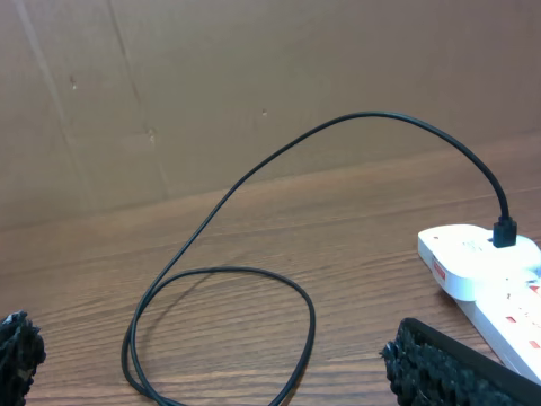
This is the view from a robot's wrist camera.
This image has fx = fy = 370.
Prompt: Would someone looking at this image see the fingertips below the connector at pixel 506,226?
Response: yes

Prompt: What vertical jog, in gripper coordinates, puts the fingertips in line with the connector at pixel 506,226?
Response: 5.6 centimetres down

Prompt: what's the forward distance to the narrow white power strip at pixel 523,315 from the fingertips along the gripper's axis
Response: roughly 13.1 centimetres

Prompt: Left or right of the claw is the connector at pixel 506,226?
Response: right

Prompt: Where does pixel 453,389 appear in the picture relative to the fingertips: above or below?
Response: below

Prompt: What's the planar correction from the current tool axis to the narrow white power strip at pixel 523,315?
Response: 21.6 centimetres right and 11.0 centimetres down

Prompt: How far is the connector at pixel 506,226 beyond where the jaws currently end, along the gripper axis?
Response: roughly 16.5 centimetres

